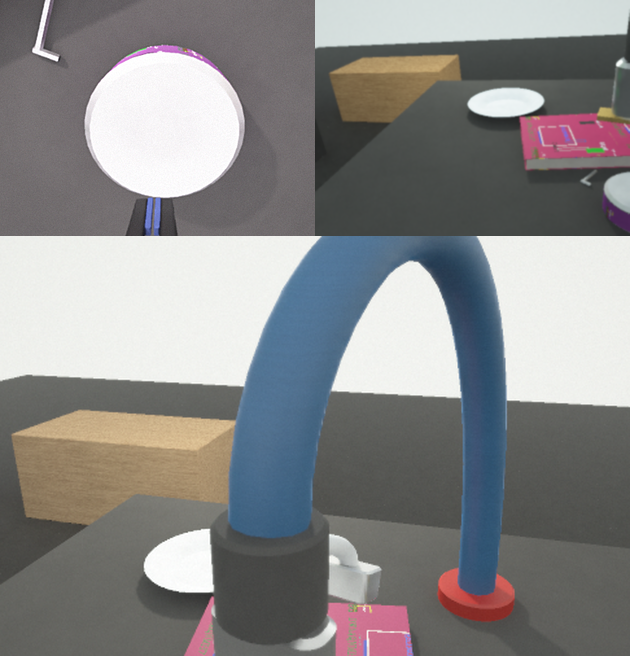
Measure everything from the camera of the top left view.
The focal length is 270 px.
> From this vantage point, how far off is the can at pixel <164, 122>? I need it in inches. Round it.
5 in
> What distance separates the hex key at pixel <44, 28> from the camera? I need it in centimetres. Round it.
15 cm
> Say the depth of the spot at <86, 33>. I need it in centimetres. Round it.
15 cm
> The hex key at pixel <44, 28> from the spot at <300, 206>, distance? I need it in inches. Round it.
8 in
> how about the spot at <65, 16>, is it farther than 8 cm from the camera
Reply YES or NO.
YES
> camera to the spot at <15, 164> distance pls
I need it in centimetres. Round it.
19 cm
